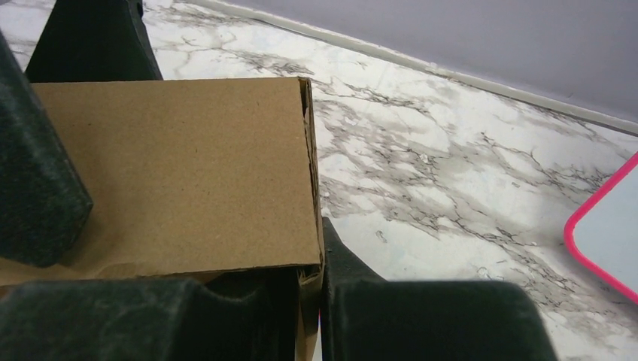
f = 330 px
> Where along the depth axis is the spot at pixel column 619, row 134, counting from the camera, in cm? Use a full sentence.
Seen from the camera, the spot at pixel column 619, row 134 lies at a depth of 37.3 cm.
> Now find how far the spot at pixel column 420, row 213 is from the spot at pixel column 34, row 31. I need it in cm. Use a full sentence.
The distance from the spot at pixel column 34, row 31 to the spot at pixel column 420, row 213 is 51.4 cm.
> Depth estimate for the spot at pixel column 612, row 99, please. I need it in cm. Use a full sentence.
The spot at pixel column 612, row 99 lies at roughly 39.3 cm from the camera.
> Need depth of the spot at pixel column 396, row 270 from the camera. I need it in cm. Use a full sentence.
The spot at pixel column 396, row 270 appears at a camera distance of 25.6 cm.
